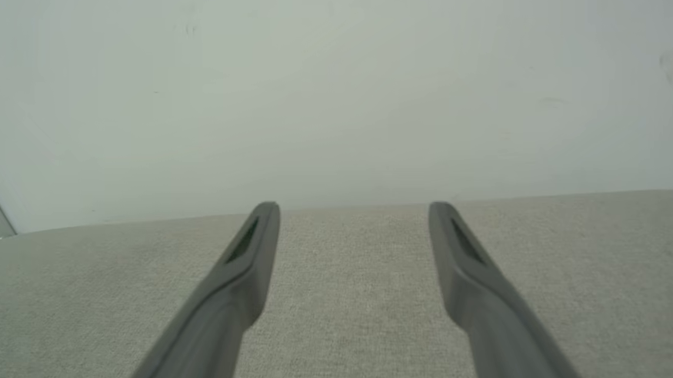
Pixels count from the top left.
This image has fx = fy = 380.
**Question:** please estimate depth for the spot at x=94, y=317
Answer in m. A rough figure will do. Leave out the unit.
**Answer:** 0.35

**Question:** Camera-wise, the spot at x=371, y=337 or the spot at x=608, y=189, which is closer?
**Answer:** spot at x=371, y=337

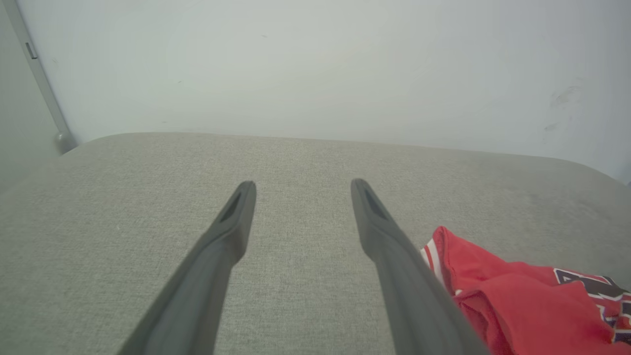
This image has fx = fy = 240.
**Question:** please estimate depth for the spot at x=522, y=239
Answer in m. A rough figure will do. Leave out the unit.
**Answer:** 0.27

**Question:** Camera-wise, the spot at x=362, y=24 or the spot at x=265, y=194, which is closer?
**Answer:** spot at x=265, y=194

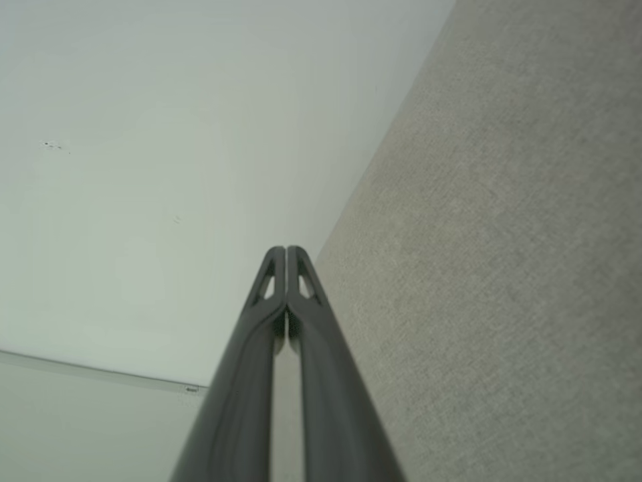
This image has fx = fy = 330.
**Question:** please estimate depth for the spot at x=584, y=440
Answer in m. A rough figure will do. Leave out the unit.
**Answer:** 0.13

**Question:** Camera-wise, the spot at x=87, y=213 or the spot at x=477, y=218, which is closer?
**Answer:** spot at x=477, y=218

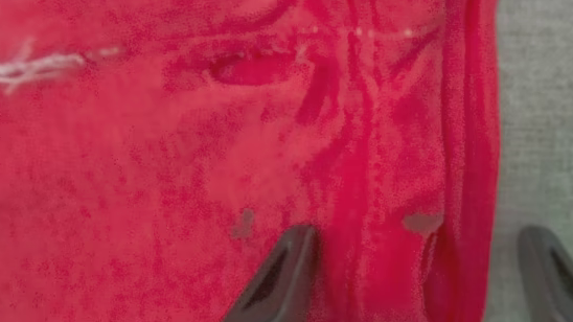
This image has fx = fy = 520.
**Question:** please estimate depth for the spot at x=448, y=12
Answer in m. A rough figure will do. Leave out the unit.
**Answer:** 0.10

